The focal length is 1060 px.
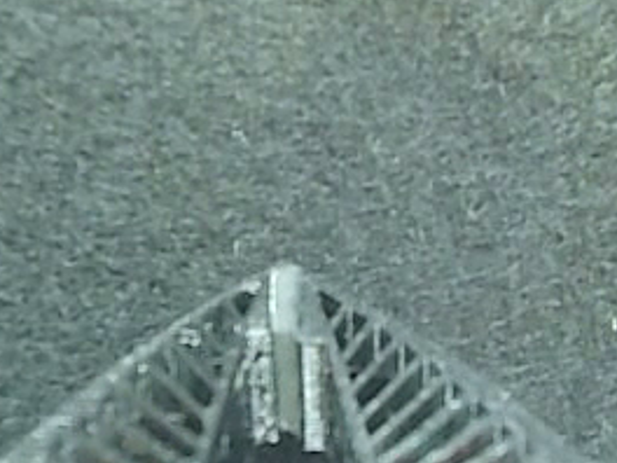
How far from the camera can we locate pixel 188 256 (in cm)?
13.7

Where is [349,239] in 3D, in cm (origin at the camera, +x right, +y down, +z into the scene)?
(0.5, 0.1, 13.5)

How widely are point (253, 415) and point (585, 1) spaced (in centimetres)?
6.6

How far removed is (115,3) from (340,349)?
0.053 metres

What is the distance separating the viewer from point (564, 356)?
0.135 metres

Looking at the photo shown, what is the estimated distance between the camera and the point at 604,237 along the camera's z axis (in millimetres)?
134

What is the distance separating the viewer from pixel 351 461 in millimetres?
106

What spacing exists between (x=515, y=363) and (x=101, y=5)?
0.069 m

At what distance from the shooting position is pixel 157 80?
13.5 centimetres

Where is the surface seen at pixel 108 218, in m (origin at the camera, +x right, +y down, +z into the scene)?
(-0.025, -0.002, 0.137)

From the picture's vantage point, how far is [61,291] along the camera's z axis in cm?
13.8

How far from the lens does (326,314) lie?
4.97 inches

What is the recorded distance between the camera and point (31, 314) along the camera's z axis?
138 mm

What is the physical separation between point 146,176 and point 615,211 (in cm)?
6.0

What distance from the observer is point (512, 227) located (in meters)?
0.134

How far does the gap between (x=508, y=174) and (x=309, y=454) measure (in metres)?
0.043

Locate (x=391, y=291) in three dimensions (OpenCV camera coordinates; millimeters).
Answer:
(11, 8, 136)

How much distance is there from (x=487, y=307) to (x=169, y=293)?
40 millimetres
